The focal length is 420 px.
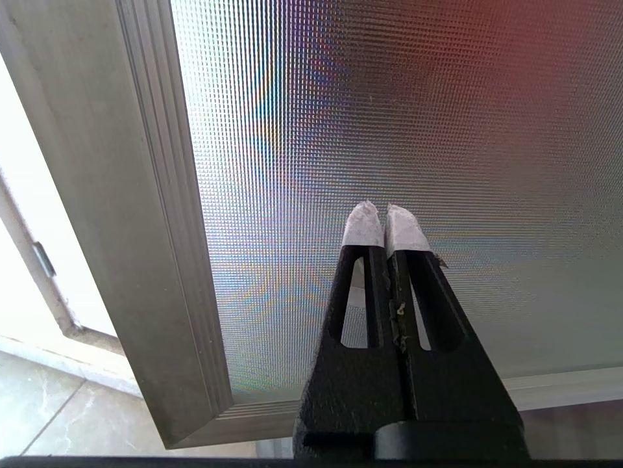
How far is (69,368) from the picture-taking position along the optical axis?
4.097ft

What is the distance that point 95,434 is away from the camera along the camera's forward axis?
3.741ft

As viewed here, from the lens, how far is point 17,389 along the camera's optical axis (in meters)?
1.230

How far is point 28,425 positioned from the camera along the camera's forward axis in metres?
1.156

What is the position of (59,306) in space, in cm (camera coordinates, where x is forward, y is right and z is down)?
(111.3, -63.5, 18.3)

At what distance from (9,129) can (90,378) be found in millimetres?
752

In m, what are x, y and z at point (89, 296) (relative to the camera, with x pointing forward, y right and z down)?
(1.062, -0.537, 0.152)

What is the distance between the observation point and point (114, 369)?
1.180 metres

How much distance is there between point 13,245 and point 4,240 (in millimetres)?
22

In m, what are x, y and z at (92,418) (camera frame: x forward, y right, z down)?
(1.173, -0.586, 0.495)

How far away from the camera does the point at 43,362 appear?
1.278m

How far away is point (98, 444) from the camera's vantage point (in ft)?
3.674

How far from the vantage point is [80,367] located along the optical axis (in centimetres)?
122.1

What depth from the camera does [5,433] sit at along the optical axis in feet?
3.745
